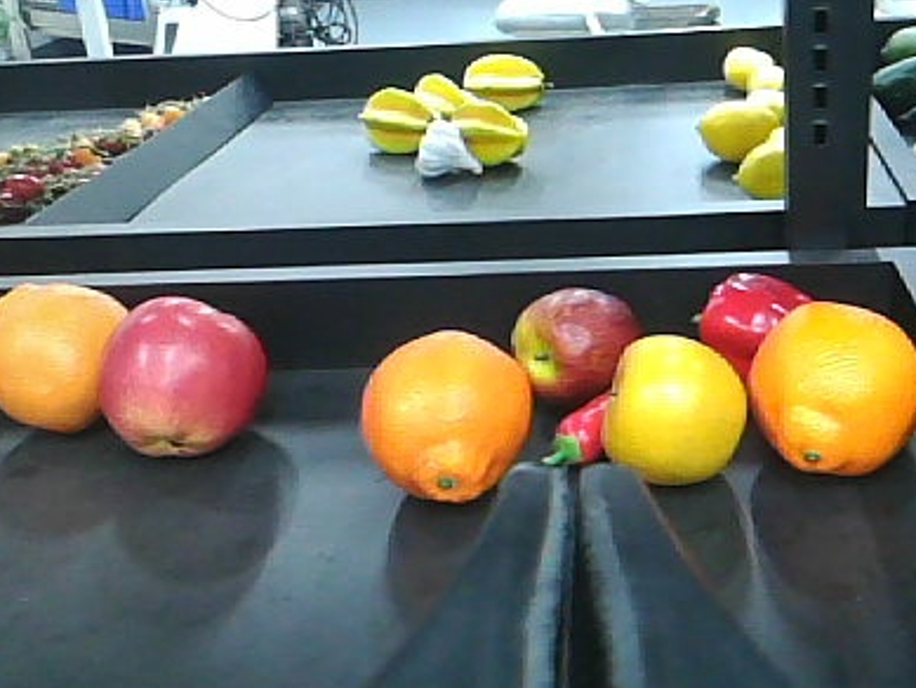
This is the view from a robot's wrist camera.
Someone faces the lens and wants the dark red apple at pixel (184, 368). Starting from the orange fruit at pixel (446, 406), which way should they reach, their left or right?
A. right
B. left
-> A
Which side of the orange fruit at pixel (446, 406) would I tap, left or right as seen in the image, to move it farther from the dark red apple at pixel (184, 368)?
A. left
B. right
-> A
